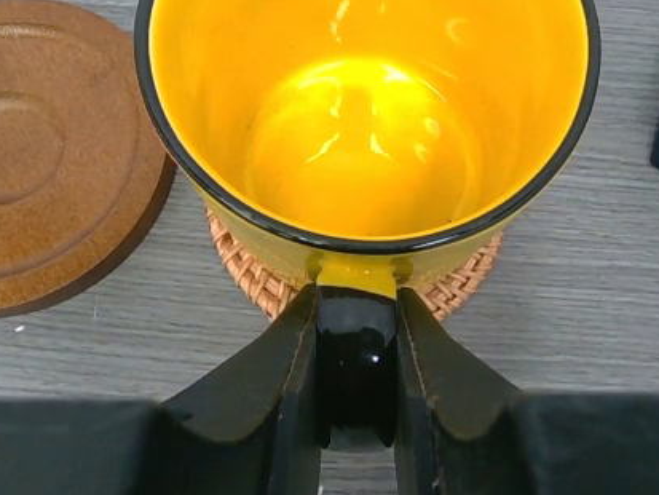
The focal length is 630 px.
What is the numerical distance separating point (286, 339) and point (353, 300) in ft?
0.054

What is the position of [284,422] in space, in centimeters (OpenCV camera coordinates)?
(-0.5, 2.0, 7.2)

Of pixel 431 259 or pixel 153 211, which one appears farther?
pixel 153 211

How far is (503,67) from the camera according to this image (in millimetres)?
140

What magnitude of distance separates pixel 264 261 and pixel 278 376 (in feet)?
0.169

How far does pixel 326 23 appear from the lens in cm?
15.5

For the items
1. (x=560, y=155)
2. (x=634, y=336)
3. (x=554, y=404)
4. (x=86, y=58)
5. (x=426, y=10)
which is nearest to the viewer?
(x=554, y=404)

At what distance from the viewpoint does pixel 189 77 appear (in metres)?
0.131

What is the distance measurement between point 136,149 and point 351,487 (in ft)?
0.404

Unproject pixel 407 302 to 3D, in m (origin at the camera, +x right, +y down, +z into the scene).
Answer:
(0.016, 0.011, 0.127)

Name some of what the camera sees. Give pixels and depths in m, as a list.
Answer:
- orange cup (366,58): 0.163 m
- coaster (458,289): 0.192 m

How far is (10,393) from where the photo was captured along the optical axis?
19.1cm

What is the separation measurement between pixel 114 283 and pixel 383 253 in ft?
0.404

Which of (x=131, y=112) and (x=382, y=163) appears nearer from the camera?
(x=382, y=163)

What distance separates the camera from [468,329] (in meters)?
0.194

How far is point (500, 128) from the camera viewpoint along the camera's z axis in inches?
5.73

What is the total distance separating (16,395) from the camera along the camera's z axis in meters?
0.191

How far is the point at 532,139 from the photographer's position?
0.415 ft
